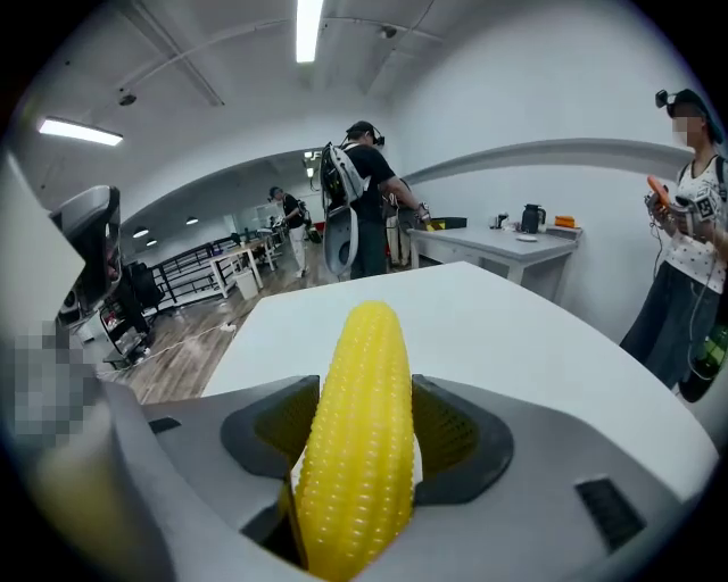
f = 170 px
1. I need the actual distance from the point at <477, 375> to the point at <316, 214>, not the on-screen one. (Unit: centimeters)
578.8 cm
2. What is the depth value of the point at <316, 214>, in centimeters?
510.3 cm
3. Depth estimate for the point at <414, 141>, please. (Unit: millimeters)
2064 mm
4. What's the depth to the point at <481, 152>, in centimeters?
123.9 cm
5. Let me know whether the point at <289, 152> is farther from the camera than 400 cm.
no
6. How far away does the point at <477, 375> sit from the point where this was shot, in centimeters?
17.2 cm
